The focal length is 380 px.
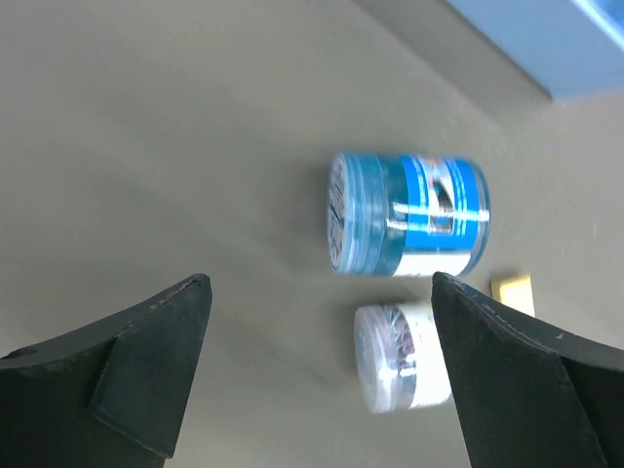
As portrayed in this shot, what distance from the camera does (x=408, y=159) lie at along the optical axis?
18.9 centimetres

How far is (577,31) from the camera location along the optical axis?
0.178 meters

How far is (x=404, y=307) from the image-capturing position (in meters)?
0.221

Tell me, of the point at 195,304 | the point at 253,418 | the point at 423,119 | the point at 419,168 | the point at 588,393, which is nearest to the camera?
the point at 588,393

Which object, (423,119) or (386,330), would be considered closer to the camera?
(386,330)

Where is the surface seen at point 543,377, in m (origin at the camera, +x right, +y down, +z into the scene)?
(0.044, 0.028, 0.074)

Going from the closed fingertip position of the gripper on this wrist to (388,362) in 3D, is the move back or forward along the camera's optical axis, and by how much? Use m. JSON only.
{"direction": "forward", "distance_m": 0.049}

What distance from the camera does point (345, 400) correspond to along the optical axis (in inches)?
10.19

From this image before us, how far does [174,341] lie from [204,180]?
129 mm

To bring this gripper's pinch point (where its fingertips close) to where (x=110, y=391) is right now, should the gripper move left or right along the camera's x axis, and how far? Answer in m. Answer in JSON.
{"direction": "left", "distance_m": 0.045}

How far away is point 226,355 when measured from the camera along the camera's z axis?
0.244 m

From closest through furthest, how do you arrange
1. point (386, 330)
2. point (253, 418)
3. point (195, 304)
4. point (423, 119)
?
point (195, 304) < point (386, 330) < point (423, 119) < point (253, 418)

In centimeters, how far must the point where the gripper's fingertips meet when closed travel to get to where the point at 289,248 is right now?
9.0

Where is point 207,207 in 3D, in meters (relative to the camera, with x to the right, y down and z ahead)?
(-0.065, -0.016, 0.227)

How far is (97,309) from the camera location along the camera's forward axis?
229mm

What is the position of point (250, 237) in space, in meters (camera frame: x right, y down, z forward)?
(-0.041, 0.002, 0.233)

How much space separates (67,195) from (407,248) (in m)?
0.191

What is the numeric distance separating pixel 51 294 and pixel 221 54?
0.174 m

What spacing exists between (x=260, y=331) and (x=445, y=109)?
7.11 inches

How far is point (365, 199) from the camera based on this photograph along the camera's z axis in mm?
174

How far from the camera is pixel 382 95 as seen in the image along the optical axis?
0.227 meters

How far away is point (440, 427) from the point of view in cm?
27.1

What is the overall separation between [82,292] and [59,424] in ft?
0.613

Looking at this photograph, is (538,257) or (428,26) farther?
(538,257)

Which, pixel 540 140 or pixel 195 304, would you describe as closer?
pixel 195 304

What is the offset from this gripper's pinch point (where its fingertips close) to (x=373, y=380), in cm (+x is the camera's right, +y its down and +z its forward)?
(2.9, 5.9, 5.3)
